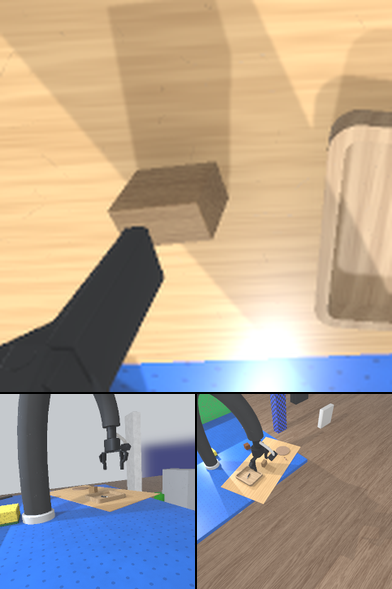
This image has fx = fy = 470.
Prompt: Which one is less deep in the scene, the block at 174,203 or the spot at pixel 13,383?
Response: The spot at pixel 13,383 is the nearer one.

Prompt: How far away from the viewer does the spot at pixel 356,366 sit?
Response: It's roughly 31.0 cm from the lens.

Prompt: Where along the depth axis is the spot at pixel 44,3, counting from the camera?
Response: The spot at pixel 44,3 sits about 21.7 cm away.

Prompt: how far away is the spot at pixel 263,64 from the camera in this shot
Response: Estimated at 20.1 cm.

